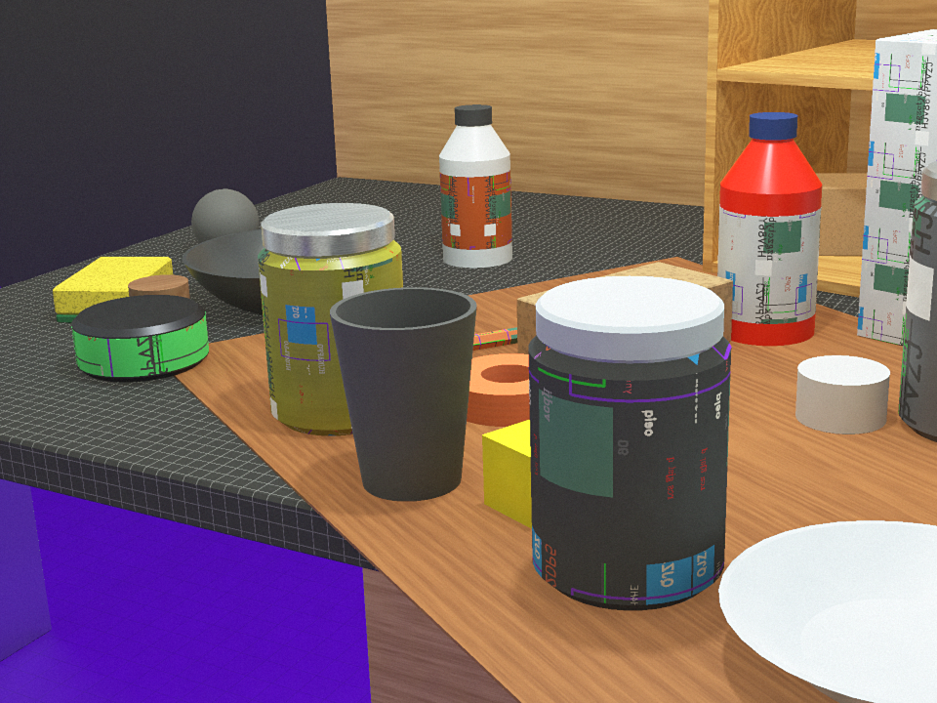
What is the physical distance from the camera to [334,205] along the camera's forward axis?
2.515 feet

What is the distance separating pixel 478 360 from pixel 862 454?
23.0 centimetres

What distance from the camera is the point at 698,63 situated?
1.244m

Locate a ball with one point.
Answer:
(223, 215)

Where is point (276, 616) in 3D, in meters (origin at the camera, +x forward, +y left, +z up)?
(2.352, 0.338, -0.467)

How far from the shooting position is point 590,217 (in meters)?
1.241

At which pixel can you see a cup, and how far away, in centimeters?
[407,387], 63.3 centimeters

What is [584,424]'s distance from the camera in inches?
20.71

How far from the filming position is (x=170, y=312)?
86.1cm

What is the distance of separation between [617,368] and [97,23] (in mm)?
3356

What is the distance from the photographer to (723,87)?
1002 mm

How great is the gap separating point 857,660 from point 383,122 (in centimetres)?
102.5

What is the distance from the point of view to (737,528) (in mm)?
621

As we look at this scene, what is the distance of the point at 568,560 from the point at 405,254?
2.012 feet

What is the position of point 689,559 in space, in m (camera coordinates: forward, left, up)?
(0.545, -0.090, -0.085)

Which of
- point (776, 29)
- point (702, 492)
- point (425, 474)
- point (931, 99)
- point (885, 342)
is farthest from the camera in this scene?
point (776, 29)

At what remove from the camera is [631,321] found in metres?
0.519

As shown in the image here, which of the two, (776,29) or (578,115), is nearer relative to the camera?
(776,29)

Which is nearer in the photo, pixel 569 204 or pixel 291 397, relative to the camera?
pixel 291 397
